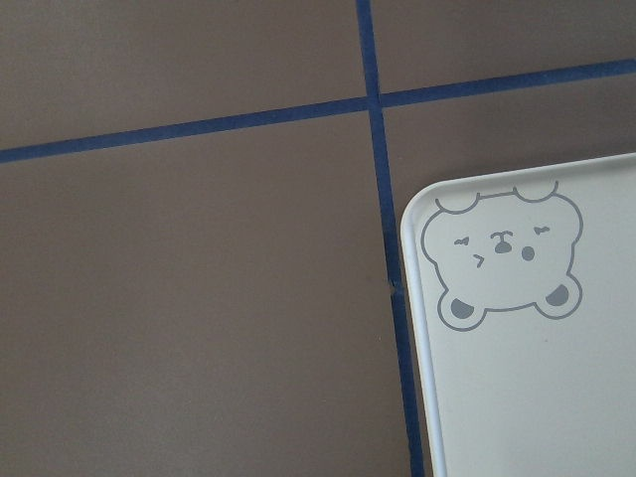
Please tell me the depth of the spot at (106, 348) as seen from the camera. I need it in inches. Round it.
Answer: 14 in
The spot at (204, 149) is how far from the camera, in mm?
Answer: 344 mm
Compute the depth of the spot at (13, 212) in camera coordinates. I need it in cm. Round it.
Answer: 36 cm
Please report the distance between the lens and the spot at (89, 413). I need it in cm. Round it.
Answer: 37 cm
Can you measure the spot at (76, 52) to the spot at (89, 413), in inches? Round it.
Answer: 11 in
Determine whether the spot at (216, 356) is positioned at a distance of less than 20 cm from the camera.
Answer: no
